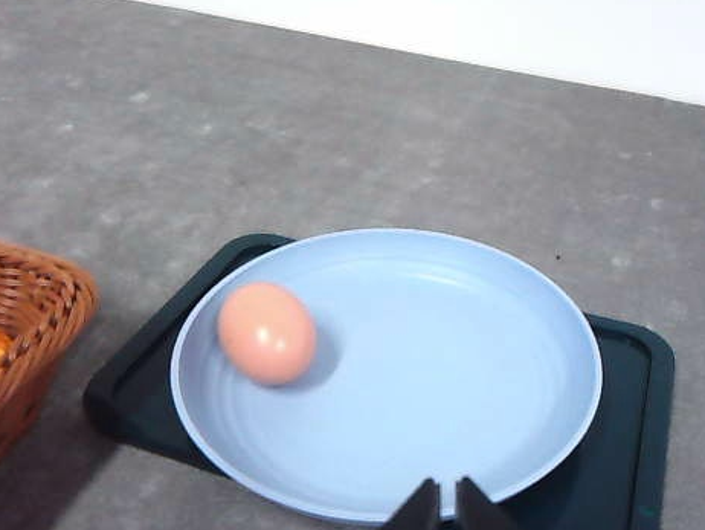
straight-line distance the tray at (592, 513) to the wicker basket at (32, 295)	26.2 cm
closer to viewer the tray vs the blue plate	the tray
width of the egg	4.9 cm
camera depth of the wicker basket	30.5 cm
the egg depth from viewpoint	30.7 cm
